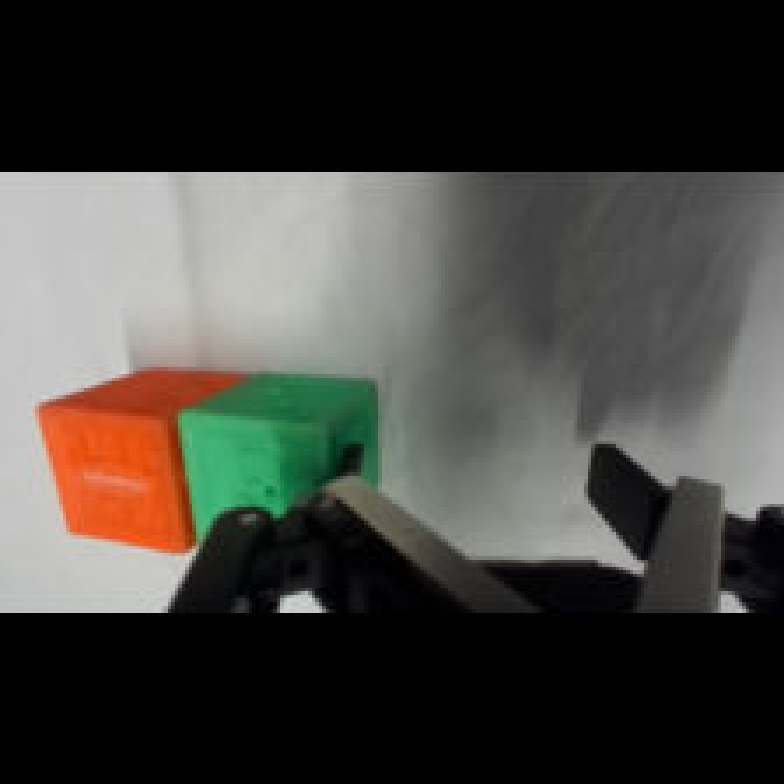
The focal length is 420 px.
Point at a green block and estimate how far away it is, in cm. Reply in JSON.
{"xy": [264, 442], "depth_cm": 14.2}
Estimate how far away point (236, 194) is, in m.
0.167
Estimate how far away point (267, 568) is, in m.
0.098
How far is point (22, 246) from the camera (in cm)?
18.7
